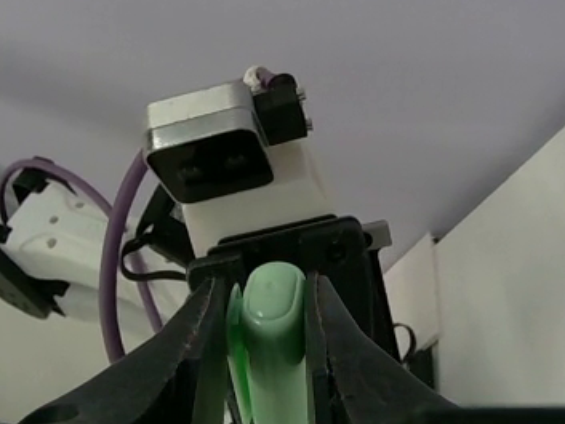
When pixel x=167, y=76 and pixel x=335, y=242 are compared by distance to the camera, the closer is pixel x=335, y=242.
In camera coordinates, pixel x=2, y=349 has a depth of 33 inches.
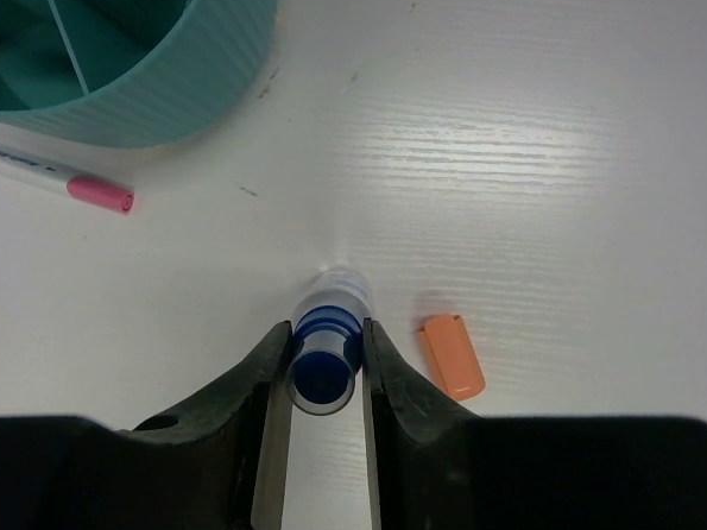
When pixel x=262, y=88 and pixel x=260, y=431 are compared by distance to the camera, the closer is pixel x=260, y=431.
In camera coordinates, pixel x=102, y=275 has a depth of 10 inches.
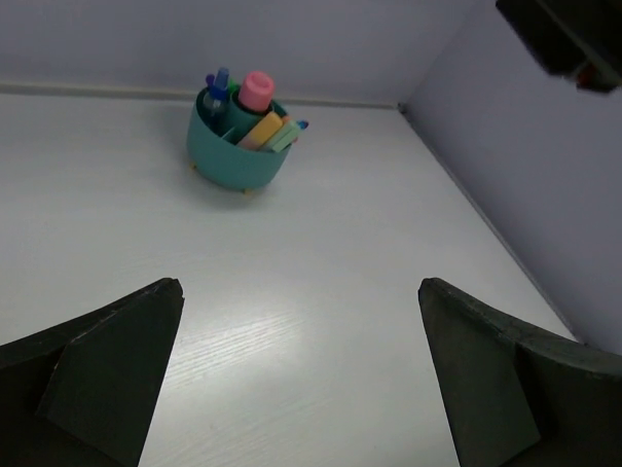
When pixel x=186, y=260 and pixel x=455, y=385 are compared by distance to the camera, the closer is pixel x=455, y=385.
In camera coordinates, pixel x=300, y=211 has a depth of 25 inches.
